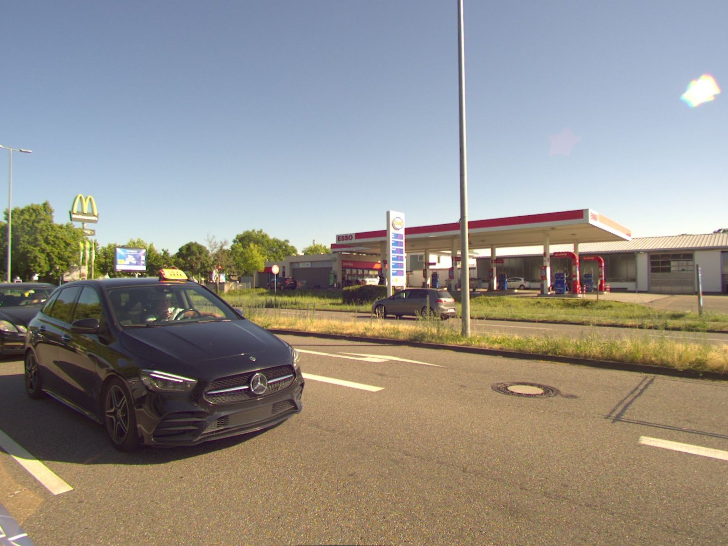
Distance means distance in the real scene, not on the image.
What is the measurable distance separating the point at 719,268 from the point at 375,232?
33781mm

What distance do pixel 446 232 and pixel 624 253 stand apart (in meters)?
25.1

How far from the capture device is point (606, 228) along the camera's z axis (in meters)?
35.5

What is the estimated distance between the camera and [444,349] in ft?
30.8

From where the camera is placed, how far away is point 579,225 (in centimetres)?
3390

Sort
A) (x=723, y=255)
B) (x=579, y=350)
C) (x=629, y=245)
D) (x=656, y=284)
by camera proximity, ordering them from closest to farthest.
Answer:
(x=579, y=350)
(x=723, y=255)
(x=656, y=284)
(x=629, y=245)

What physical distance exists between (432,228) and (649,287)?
27.0 m

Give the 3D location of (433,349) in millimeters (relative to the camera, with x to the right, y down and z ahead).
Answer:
(1447, 1549, 9553)

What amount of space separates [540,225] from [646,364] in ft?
91.3

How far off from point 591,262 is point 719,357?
50255mm

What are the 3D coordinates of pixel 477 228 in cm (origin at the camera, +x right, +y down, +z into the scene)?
(898, -344, 3642)

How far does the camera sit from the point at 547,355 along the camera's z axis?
8232mm

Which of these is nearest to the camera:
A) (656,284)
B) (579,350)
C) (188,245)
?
(579,350)

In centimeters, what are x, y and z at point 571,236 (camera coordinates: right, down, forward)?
(1819, -312, 4096)

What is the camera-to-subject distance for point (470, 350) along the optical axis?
906 cm

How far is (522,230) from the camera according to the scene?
35951 millimetres

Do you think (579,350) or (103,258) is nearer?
(579,350)

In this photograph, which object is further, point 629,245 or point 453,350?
point 629,245

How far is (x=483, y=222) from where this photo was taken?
119 ft

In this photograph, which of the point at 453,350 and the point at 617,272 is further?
the point at 617,272

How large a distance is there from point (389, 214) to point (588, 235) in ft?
65.8

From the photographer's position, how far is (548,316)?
2135 cm

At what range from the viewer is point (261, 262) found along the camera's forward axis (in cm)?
4111
